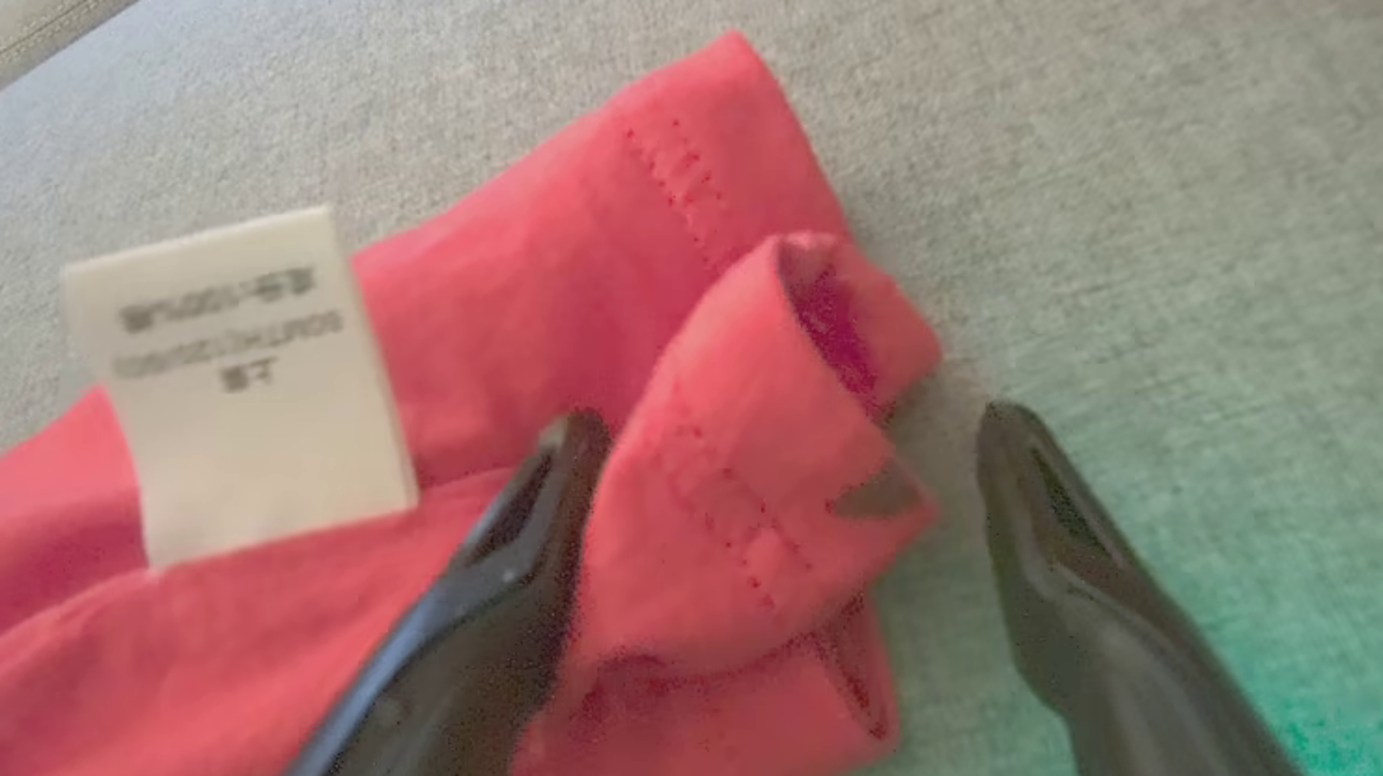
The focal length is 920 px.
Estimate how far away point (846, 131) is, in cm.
12.9
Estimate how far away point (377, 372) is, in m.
0.10
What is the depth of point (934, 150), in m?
0.12
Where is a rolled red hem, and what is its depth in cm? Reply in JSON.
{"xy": [779, 459], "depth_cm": 8.4}
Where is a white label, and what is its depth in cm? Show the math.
Pixel: (234, 385)
Edges: (196, 234), (276, 537)
Apparent size = √((276 - 196)² + (537 - 234)²) = 313 px
Real size ≈ 3.3 cm
Distance = focal length × real size / apparent size = 920 × 3.3 / 313 = 9.7 cm
